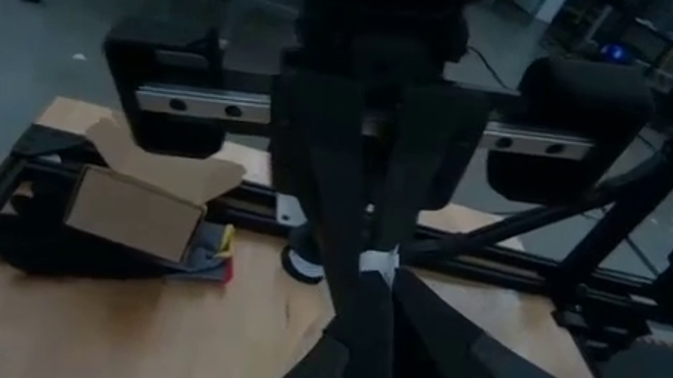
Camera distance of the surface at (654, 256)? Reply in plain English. The camera is separated from the surface at (654, 256) by 2.73 m.
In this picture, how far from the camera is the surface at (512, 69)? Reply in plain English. Measured from the camera, the surface at (512, 69) is 4.59 m away.
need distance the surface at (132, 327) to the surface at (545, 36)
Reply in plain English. The distance from the surface at (132, 327) to the surface at (545, 36) is 6.45 m.
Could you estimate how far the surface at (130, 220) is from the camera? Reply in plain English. The surface at (130, 220) appears at a camera distance of 0.41 m.
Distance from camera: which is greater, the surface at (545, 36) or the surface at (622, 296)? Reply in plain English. Of the surface at (545, 36) and the surface at (622, 296), the one sitting further away is the surface at (545, 36).
